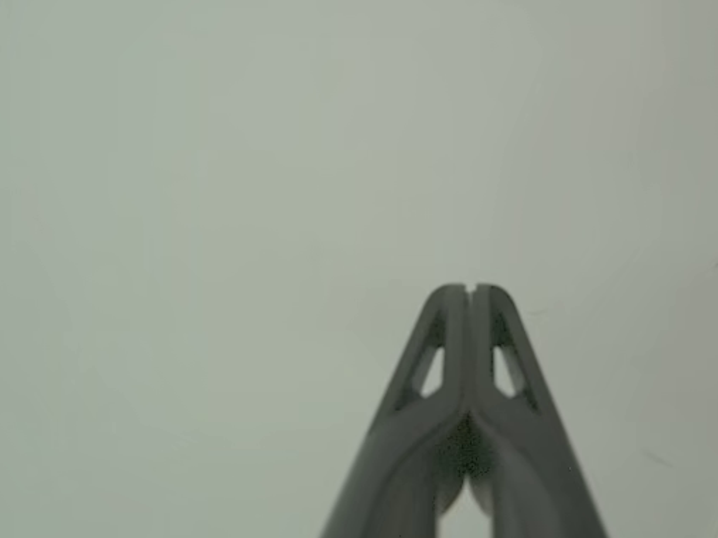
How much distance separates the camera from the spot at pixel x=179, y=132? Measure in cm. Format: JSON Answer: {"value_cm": 65.7}
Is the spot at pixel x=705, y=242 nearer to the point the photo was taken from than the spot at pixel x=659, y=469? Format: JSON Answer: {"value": true}
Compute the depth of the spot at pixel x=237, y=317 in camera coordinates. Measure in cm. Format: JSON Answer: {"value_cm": 75.7}
